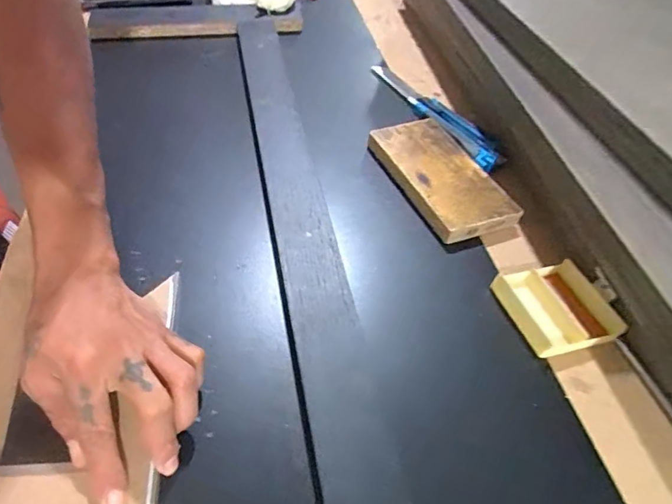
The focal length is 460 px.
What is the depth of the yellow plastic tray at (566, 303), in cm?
36.2
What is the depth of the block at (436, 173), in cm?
45.0
